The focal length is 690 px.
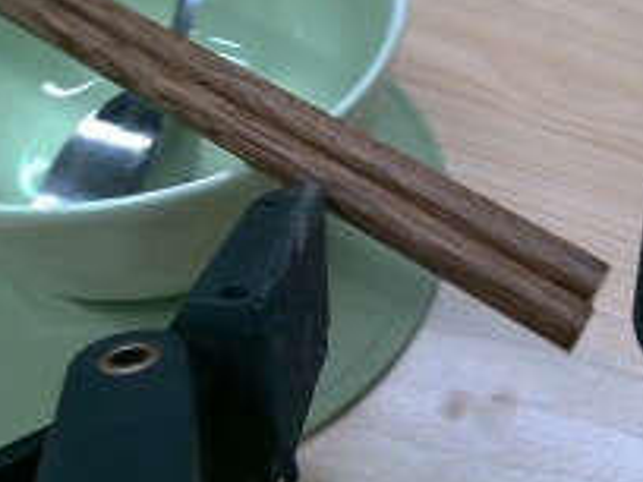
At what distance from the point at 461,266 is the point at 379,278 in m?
0.089

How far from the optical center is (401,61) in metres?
0.231

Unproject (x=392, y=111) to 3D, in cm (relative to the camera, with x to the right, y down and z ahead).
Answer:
(2.3, -4.1, 21.5)

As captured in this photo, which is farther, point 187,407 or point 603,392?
point 603,392

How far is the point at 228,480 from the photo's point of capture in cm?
7.8

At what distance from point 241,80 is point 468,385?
0.097m

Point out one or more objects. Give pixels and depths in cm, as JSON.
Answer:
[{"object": "metal spoon", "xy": [115, 133], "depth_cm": 17.1}]

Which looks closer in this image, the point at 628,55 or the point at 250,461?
the point at 250,461

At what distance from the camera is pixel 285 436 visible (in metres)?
0.078

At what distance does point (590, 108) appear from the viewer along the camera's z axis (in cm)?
21.8

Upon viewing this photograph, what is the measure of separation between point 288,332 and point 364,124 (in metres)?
0.066

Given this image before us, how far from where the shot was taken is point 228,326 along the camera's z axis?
72 mm

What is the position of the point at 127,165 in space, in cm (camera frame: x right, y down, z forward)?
(-4.4, -1.8, 16.8)

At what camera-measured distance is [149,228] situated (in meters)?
0.116

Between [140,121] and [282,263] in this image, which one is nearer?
[282,263]

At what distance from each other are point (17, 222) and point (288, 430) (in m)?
0.057

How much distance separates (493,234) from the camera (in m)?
0.088

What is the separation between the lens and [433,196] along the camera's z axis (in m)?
0.091
